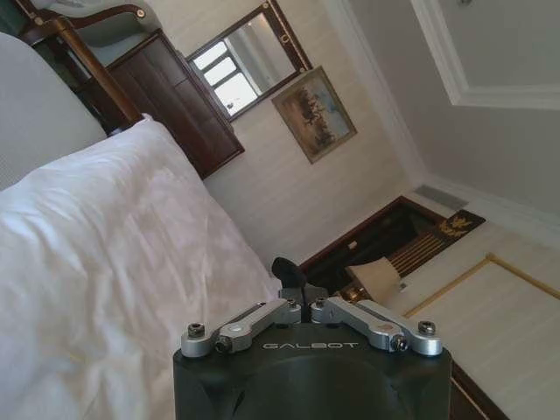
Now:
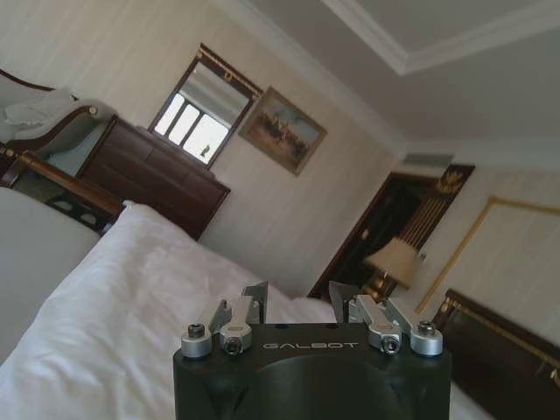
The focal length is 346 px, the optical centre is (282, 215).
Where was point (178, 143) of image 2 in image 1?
[210, 85]
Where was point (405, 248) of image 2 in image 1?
[391, 271]
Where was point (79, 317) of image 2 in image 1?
[76, 193]
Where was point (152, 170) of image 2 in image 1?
[176, 99]
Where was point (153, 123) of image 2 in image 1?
[191, 56]
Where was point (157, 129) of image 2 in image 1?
[194, 62]
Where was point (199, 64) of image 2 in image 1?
[261, 15]
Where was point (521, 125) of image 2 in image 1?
[547, 198]
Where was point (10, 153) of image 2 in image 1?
[40, 22]
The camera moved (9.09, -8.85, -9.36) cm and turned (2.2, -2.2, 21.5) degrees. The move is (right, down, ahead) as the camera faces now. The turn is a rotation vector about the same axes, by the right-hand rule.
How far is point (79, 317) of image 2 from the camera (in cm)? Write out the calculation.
In image 1: (76, 193)
Lens distortion: small
Corrected for the turn = (76, 193) rotated by (-2.2, 2.2, -21.5) degrees = (101, 279)
Shift in y = 279 − 317 = -38 px
Pixels from centre = 279 − 215 = 64 px
Depth = (focal length × move down − pixels from centre × move ahead) ÷ shift = (346 × (-8.85) − 64 × (-9.36)) ÷ (-38) = (-3062.1 − (-599.04)) ÷ (-38) = -2463.06 ÷ (-38) = 64.8 cm
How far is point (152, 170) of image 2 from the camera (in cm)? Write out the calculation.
In image 1: (176, 99)
Lens distortion: small
Corrected for the turn = (176, 99) rotated by (-2.2, 2.2, -21.5) degrees = (159, 158)
Shift in y = 158 − 170 = -12 px
Pixels from centre = 158 − 215 = -57 px
Depth = (focal length × move down − pixels from centre × move ahead) ÷ shift = (346 × (-8.85) − (-57) × (-9.36)) ÷ (-12) = (-3062.1 − 533.52) ÷ (-12) = -3595.62 ÷ (-12) = 299.6 cm
